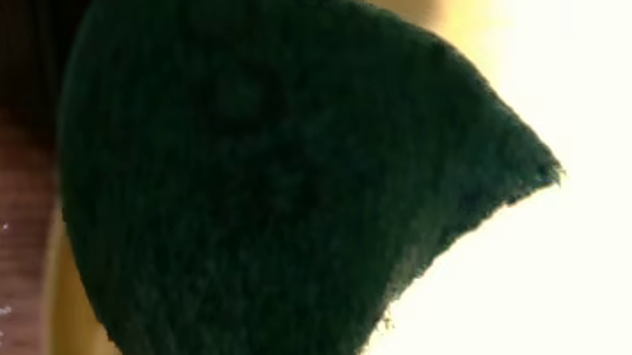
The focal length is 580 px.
Input: Find the depth of the green sponge located at (267, 222).
[A] 7 cm [B] 4 cm [C] 24 cm [D] 13 cm
Output: A
Input: Is the spot at (0, 94) nearer to the point the photo was taken from than the spot at (480, 2)?
[A] Yes [B] No
Output: A
Input: Of the spot at (22, 77) and the spot at (197, 238), which one is farther from the camera?
[A] the spot at (22, 77) [B] the spot at (197, 238)
Output: A
Input: Quick one: the spot at (231, 118) or the spot at (599, 176), which is farther out from the camera?
[A] the spot at (599, 176) [B] the spot at (231, 118)
Output: A
Input: Is the spot at (57, 63) more than 20 cm from where the picture was taken?
[A] Yes [B] No
Output: B
Input: Using depth, how far is the spot at (480, 2) from the green sponge located at (267, 222)?
[A] 46 cm [B] 8 cm [C] 14 cm [D] 26 cm
Output: B
Input: What's the as-the-crow-flies distance from the spot at (22, 77) to the spot at (231, 118)?
[A] 5 cm [B] 3 cm
Output: A
